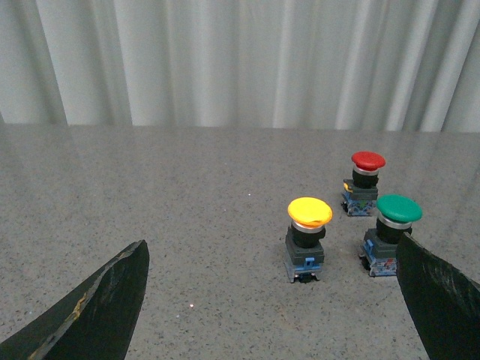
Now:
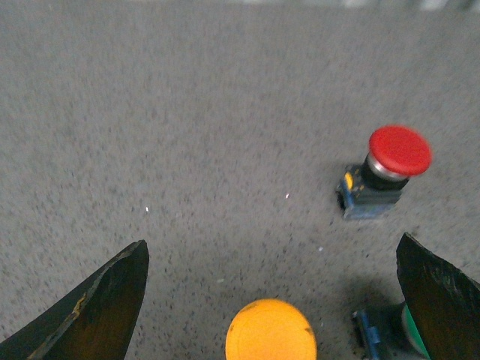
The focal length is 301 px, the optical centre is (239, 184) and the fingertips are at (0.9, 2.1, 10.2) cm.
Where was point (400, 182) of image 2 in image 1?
[374, 176]
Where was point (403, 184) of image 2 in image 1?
[376, 179]
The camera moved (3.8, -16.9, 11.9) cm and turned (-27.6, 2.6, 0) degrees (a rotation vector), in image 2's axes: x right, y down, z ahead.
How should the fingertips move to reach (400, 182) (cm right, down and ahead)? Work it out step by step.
In image 1: (374, 176)
Lens distortion: small
With the camera's turn undone = (374, 176) rotated by (27.6, -2.6, 0) degrees = (375, 18)
Parallax in y = 18 − 182 = -164 px
Pixels from centre = 18 − 184 = -166 px
Depth = (focal length × move down − pixels from centre × move ahead) / parallax = (301 × (-16.9) − (-166) × 11.9) / (-164) = (-5086.9 − (-1975.4)) / (-164) = -3111.5 / (-164) = 19.0 cm
Right of the camera = (x − centre x) × depth / focal length = (400 − 239) × 19.0 / 301 = 10.2 cm
Down from the camera = (y − centre y) × depth / focal length = (182 − 184) × 19.0 / 301 = -0.1 cm
Offset = (right, down, depth) − fingertips = (10.2, -0.1, 19.0) − (0.9, 2.1, 10.2) = (9.3, -2.2, 8.8) cm
If I closed now, would that point be between the fingertips? no
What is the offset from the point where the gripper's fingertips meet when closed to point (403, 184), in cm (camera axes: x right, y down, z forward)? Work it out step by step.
In image 1: (376, 179)
Lens distortion: small
With the camera's turn undone = (376, 179) rotated by (27.6, -2.6, 0) degrees = (377, 22)
Parallax in y = 22 − 184 = -162 px
Pixels from centre = 22 − 184 = -162 px
Depth = (focal length × move down − pixels from centre × move ahead) / parallax = (301 × (-16.9) − (-162) × 11.9) / (-162) = (-5086.9 − (-1927.8)) / (-162) = -3159.1 / (-162) = 19.5 cm
Right of the camera ≈ 10.8 cm
Down from the camera ≈ 0.0 cm
Offset = (right, down, depth) − fingertips = (10.8, 0.0, 19.5) − (0.9, 2.1, 10.2) = (9.9, -2.1, 9.3) cm
If I closed now, would that point be between the fingertips? no
